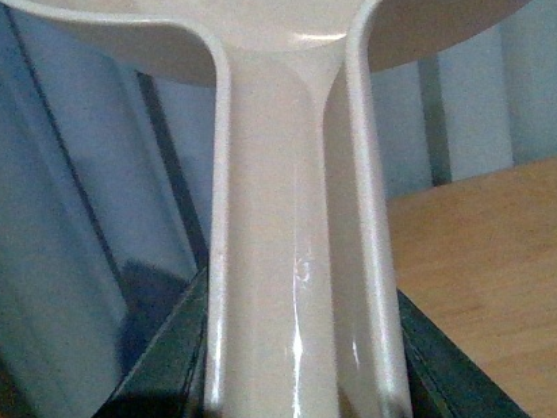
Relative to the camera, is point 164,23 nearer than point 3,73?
yes
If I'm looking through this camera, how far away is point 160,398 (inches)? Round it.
3 inches
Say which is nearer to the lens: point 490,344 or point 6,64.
point 490,344
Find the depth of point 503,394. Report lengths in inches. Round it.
3 inches
